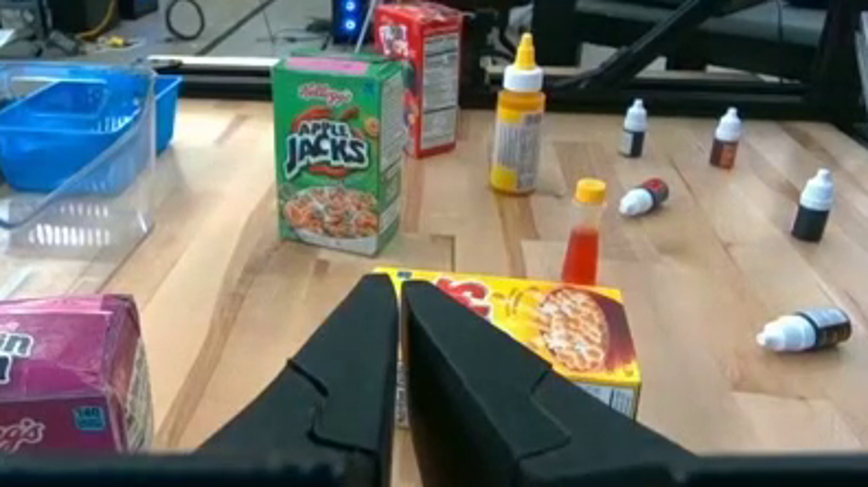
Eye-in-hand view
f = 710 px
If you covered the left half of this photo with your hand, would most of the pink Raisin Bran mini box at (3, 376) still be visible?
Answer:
No.
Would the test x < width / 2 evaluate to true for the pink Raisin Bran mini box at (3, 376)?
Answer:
Yes.
